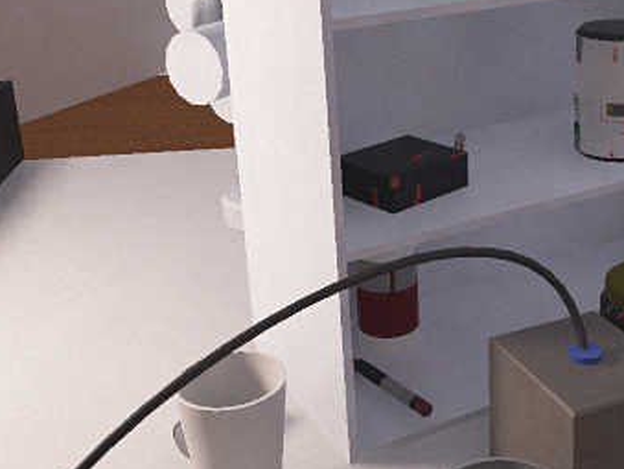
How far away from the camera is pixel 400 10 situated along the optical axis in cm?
62.6

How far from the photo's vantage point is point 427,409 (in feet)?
2.508

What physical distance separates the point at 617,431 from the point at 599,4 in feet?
1.588

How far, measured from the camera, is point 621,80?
2.514ft

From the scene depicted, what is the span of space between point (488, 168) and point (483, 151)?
0.146 feet

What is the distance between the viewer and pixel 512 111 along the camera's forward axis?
92.5 centimetres

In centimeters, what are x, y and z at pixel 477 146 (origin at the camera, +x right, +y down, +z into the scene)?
(14.9, -7.9, 86.4)

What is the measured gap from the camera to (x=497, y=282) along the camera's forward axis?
0.971 meters

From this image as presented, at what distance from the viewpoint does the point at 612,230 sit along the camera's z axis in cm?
103.2

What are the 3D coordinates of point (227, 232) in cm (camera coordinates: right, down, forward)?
(-9.9, -0.3, 116.3)

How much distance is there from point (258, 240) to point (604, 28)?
338 mm

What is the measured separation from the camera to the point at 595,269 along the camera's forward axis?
98.0cm

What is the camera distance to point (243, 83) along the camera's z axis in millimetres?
766

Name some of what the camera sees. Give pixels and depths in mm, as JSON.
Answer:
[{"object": "box", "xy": [402, 173], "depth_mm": 723}]
